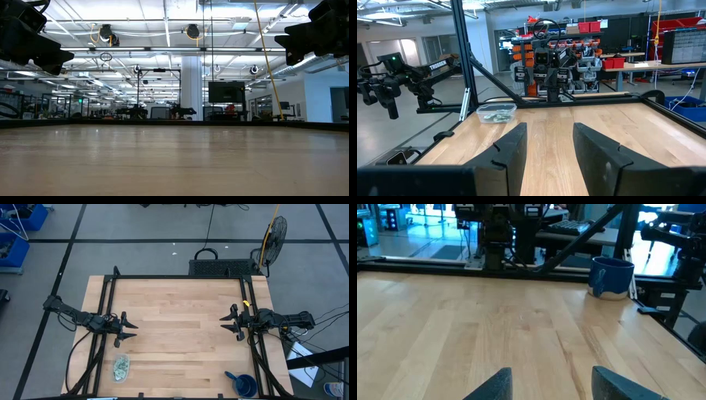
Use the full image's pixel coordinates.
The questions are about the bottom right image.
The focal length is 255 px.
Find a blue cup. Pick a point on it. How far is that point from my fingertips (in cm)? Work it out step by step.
Where the fingertips would meet: pixel (550, 375), depth ≈ 11.0 cm
Blue cup: pixel (613, 275), depth ≈ 59.8 cm
Ahead = object depth - fingertip depth = 59.8 - 11.0 = 48.8 cm
Right of the fingertips ≈ 19.3 cm
Down from the fingertips ≈ -15.1 cm
Straight-line distance = sqrt(ahead^2 + right^2 + down^2) = sqrt(48.8^2 + 19.3^2 + (-15.1)^2) = 54.6 cm
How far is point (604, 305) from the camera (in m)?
0.597
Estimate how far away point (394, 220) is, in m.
4.196
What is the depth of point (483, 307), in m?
0.536
